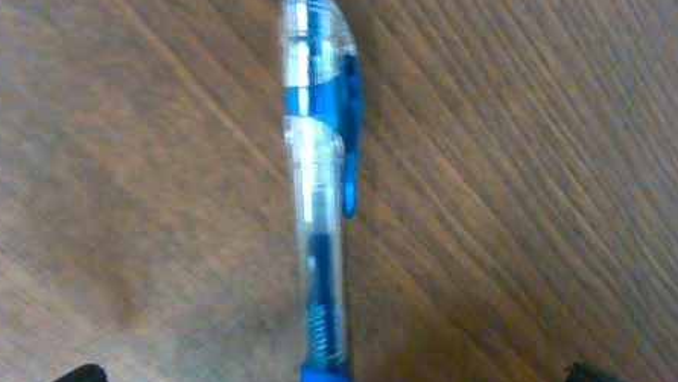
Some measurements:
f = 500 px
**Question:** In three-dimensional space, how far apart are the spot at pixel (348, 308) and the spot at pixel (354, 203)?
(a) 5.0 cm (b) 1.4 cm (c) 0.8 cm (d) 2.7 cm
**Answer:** (d) 2.7 cm

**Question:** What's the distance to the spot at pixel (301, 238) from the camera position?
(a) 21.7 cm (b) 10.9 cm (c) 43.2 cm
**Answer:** (b) 10.9 cm

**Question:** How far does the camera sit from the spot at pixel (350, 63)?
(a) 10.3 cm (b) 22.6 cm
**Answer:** (a) 10.3 cm

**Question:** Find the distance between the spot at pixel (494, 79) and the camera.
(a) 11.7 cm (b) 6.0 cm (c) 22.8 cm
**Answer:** (a) 11.7 cm

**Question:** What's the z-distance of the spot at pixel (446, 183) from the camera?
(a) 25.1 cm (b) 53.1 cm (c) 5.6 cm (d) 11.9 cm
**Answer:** (d) 11.9 cm

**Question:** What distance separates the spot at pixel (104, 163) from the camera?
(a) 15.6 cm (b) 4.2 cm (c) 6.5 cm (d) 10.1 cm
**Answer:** (d) 10.1 cm

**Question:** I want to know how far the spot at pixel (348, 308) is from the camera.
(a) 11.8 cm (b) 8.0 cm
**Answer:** (a) 11.8 cm

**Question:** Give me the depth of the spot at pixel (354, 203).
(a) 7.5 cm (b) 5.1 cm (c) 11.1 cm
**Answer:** (c) 11.1 cm

